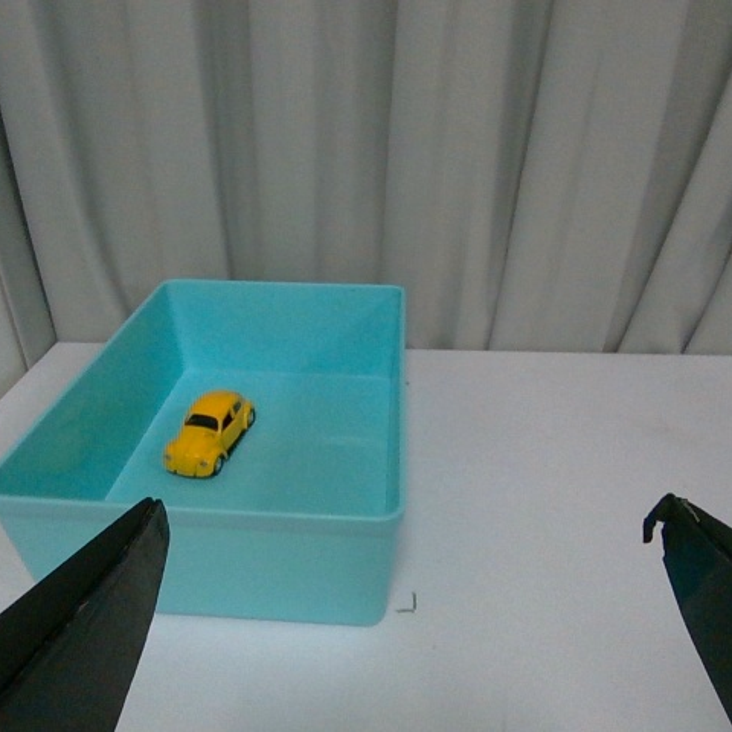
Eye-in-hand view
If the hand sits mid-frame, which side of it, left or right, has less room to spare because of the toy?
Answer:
left
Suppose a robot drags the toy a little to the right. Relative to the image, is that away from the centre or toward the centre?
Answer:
toward the centre
